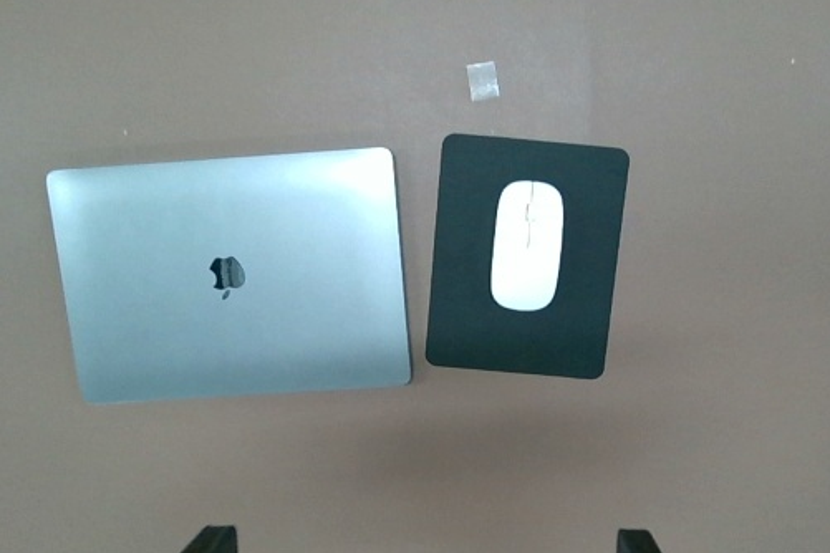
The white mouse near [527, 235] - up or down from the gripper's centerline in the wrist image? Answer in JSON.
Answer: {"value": "up"}
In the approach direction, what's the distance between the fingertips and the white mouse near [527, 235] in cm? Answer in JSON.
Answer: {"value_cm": 41.4}
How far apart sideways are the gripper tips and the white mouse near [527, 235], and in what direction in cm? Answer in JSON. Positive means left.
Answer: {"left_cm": -6.1}
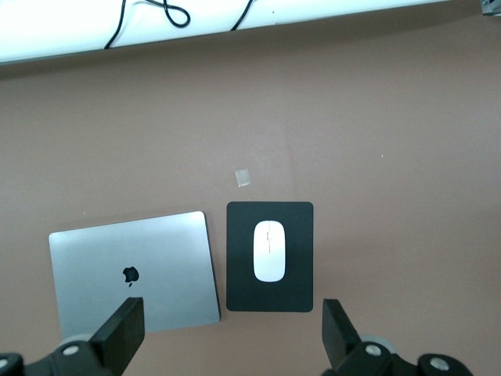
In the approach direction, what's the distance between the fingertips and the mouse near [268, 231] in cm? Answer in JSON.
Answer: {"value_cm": 40.5}
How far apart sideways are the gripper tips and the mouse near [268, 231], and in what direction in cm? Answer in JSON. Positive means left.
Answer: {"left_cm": -4.0}
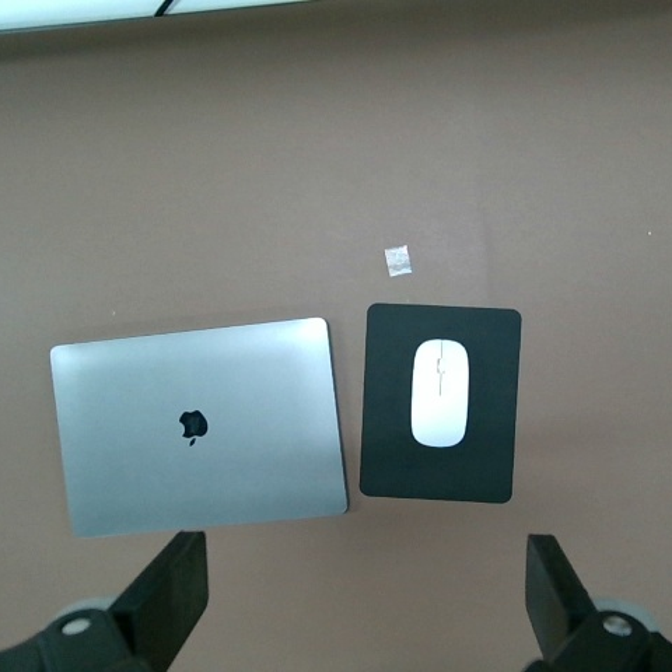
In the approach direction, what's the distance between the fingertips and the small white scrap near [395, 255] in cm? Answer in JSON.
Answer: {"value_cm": 42.6}
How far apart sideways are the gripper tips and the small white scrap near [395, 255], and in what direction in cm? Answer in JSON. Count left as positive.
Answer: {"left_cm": -0.3}
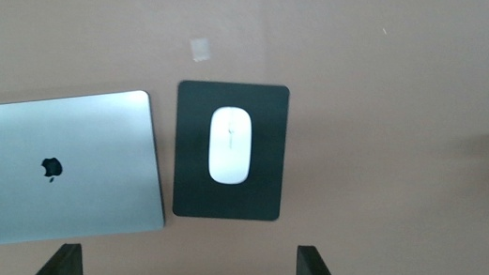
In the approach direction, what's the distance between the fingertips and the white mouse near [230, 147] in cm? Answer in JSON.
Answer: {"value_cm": 37.9}
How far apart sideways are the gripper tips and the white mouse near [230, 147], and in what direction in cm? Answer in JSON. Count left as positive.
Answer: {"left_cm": -3.5}
